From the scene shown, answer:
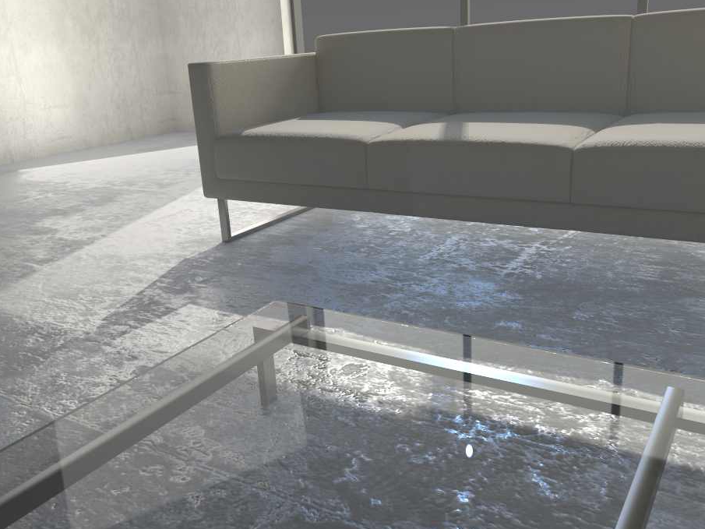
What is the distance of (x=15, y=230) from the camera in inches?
106

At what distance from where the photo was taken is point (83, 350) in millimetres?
1559

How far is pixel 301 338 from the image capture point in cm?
109

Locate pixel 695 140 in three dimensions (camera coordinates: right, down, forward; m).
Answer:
(0.75, -0.27, 1.52)

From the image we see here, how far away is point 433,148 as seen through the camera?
1.81 meters

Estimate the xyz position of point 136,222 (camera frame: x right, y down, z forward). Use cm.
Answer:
(-85, -16, 270)

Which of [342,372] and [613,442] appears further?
[342,372]

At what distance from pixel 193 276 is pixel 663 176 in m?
1.27

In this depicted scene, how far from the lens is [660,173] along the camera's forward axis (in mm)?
1538

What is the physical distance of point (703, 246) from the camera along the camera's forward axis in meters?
2.02

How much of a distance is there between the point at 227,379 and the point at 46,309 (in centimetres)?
106

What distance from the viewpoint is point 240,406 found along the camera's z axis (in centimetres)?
90

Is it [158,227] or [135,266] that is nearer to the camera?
[135,266]

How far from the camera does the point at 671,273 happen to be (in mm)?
1816

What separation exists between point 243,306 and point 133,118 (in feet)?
13.0

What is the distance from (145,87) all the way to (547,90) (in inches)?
154

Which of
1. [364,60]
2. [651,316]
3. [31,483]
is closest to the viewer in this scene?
[31,483]

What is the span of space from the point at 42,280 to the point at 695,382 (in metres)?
1.80

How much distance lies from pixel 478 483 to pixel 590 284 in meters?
1.17

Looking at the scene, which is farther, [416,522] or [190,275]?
[190,275]

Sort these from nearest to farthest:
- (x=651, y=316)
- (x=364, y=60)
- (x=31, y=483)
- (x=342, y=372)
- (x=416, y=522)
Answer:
(x=416, y=522)
(x=31, y=483)
(x=342, y=372)
(x=651, y=316)
(x=364, y=60)

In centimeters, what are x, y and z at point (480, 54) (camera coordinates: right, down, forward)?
(42, -69, 229)

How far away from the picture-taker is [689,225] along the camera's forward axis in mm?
1555
